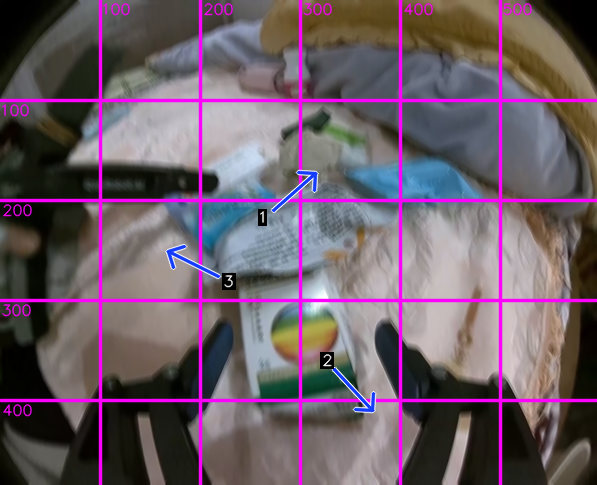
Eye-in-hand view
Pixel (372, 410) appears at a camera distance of 10 cm.
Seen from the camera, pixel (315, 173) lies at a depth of 19 cm.
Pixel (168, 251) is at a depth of 18 cm.
